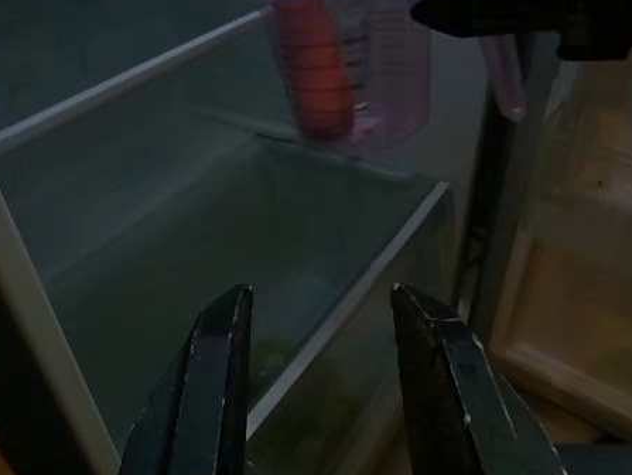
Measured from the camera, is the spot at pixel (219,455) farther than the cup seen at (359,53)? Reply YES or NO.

NO.

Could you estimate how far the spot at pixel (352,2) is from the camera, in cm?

32.1 cm.

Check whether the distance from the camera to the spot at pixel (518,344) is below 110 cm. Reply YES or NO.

YES.

